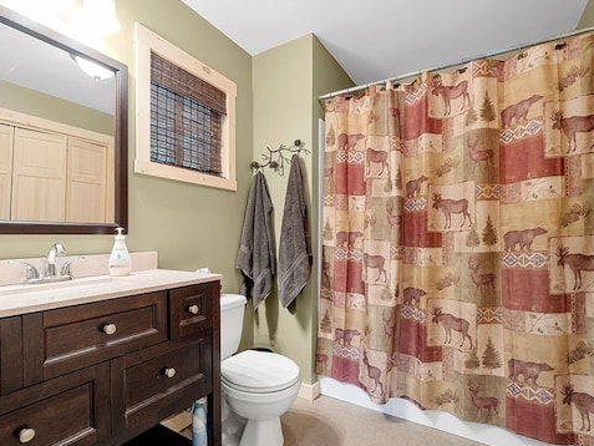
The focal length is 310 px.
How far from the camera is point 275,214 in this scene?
87.0 inches

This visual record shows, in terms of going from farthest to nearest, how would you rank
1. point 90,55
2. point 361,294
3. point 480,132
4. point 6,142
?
1. point 361,294
2. point 480,132
3. point 90,55
4. point 6,142

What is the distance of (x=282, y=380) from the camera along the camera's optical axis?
4.73 ft

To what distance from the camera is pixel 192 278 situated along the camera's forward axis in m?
1.23

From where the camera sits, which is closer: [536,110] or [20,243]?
[20,243]

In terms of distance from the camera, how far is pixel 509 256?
5.11 ft

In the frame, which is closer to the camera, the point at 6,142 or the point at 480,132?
the point at 6,142

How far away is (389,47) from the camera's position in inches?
90.2

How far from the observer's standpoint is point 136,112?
5.13 feet

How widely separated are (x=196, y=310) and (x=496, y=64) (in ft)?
6.51

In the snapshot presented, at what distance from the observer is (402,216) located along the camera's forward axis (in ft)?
6.09

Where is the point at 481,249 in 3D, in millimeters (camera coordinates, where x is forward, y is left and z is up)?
(1624, -981, -147)

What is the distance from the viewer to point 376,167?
194cm

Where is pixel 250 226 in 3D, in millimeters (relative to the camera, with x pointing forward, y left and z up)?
(2161, 329, -27)

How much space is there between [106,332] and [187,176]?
3.45 feet

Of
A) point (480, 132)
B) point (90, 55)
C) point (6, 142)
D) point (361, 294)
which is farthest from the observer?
point (361, 294)

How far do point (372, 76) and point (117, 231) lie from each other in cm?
239

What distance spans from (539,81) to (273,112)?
155 cm

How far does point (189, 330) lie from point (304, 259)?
38.0 inches

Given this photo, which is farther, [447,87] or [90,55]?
[447,87]

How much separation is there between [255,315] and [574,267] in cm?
188

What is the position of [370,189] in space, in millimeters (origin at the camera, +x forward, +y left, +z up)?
(1942, -462, 204)

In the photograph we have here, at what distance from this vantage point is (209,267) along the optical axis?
193cm
